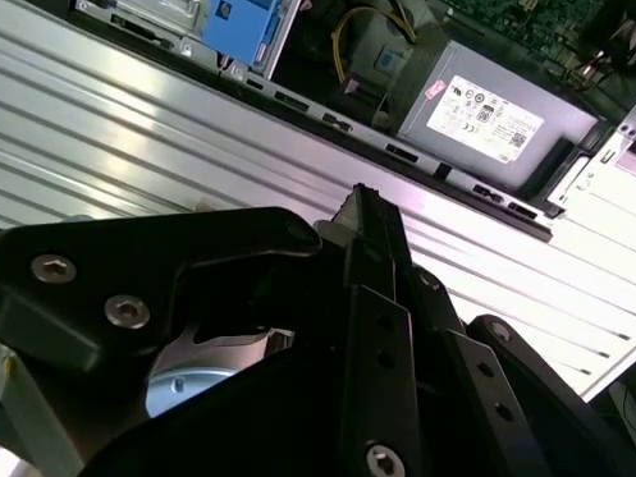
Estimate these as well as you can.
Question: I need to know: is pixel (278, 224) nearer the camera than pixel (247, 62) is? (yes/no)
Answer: yes

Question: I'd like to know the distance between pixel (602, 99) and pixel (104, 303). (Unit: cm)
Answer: 43.9 cm

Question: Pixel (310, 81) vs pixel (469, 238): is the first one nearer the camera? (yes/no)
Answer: yes

